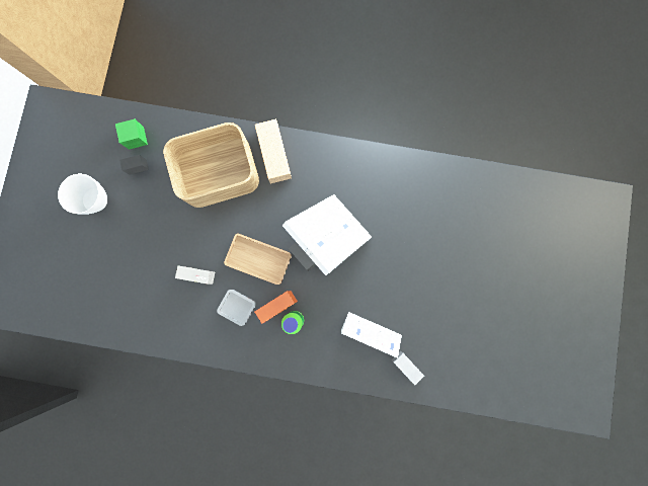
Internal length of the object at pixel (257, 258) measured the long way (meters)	0.133
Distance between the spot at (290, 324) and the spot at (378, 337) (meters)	0.220
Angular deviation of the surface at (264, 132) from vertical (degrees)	90
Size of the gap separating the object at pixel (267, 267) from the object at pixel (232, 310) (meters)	0.047
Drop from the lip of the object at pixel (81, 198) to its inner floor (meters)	0.067
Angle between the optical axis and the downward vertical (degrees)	6
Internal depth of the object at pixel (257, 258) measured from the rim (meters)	0.010
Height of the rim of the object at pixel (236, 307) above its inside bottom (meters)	0.008
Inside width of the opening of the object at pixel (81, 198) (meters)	0.089
